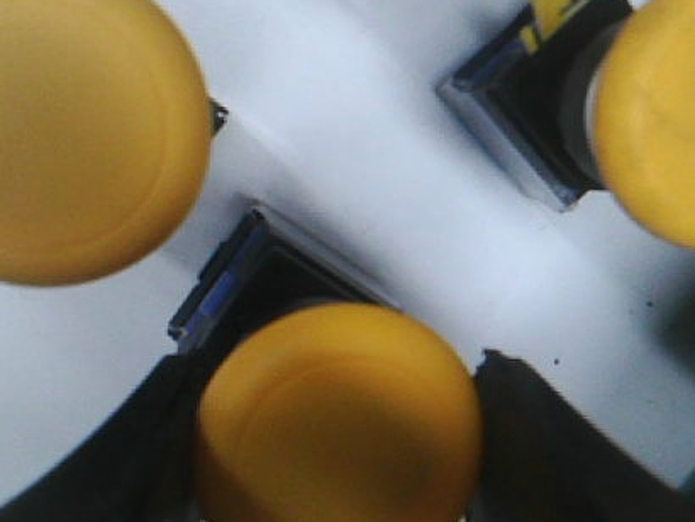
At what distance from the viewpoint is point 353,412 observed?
10.9 cm

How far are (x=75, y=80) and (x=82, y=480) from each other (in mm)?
43

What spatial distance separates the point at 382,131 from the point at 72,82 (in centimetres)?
9.3

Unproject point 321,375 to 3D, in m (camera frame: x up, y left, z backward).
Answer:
(-0.015, 0.003, -0.109)

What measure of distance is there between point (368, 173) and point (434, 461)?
0.081 m

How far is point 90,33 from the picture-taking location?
9.1cm

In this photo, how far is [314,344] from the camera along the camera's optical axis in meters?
0.109

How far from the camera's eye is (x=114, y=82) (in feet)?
0.305

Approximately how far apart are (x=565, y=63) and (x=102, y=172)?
0.273 ft

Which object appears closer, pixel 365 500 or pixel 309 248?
pixel 365 500

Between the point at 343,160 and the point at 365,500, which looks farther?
the point at 343,160

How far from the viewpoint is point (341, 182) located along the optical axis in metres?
0.178

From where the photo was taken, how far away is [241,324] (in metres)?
0.144

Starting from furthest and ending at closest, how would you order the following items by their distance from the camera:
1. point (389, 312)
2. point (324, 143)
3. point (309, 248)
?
point (324, 143), point (309, 248), point (389, 312)

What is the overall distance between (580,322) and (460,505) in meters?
0.090

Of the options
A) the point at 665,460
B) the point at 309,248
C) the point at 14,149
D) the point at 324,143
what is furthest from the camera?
the point at 665,460

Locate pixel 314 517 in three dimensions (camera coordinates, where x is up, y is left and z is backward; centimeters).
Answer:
(-3.3, 0.4, -11.0)

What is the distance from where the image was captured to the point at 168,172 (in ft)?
0.317

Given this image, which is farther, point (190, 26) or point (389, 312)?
point (190, 26)

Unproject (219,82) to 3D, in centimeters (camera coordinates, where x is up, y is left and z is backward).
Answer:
(3.7, 2.6, -16.9)

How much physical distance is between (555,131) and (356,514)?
2.89 inches

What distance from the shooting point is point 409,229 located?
18.2cm

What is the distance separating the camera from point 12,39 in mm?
90
